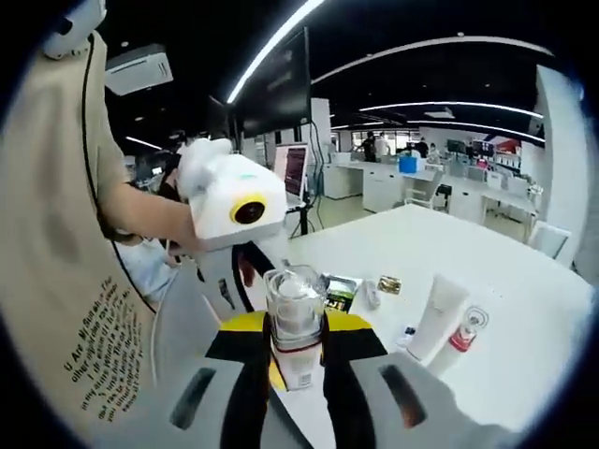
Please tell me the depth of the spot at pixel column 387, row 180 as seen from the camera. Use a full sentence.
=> The camera depth at the spot at pixel column 387, row 180 is 2.65 m.
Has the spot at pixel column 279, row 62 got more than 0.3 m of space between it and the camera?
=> yes
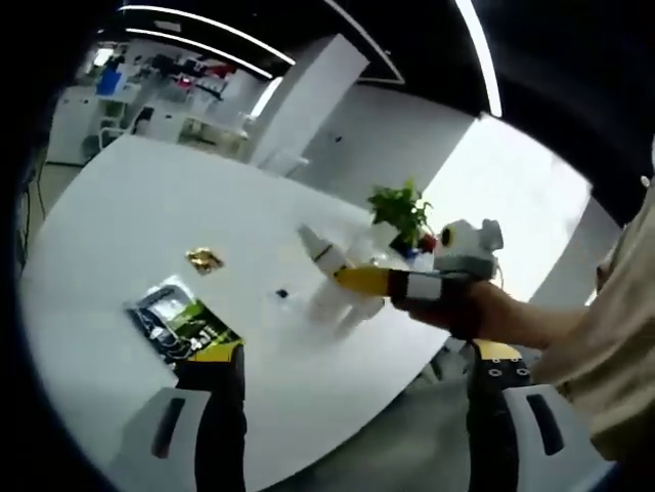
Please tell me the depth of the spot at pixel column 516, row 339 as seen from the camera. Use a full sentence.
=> The camera depth at the spot at pixel column 516, row 339 is 0.19 m.
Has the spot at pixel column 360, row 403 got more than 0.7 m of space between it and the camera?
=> no
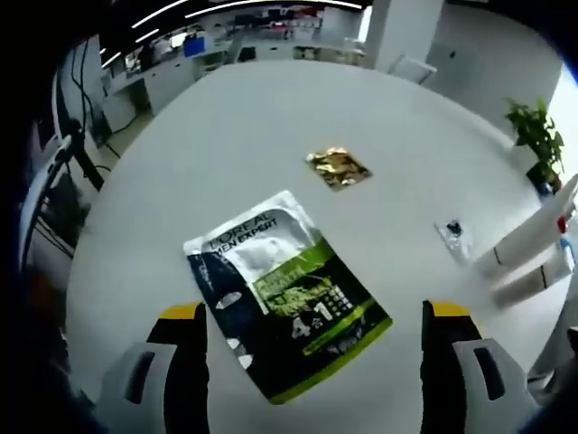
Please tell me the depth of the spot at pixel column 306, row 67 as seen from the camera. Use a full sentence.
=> The camera depth at the spot at pixel column 306, row 67 is 0.56 m.
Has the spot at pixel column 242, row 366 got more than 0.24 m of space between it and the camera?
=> no
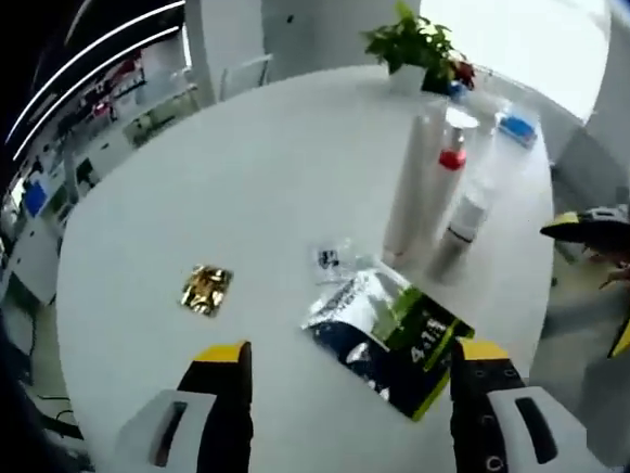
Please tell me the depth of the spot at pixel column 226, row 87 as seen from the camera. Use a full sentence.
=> The camera depth at the spot at pixel column 226, row 87 is 0.83 m.
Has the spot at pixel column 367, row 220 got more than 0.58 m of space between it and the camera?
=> no
